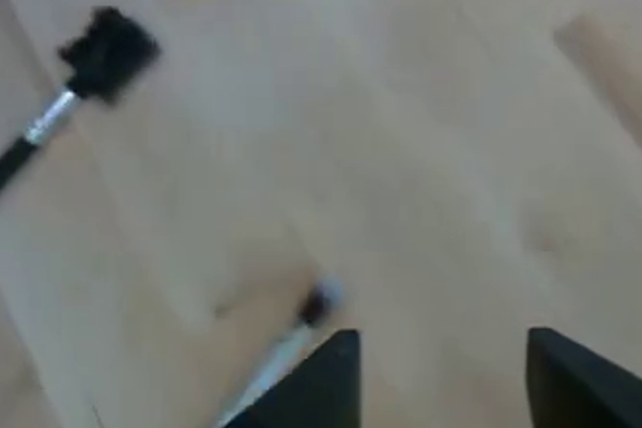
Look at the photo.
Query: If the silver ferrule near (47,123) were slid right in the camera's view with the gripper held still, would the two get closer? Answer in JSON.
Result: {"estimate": "yes"}
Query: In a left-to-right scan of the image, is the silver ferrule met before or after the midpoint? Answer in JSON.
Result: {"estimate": "before"}
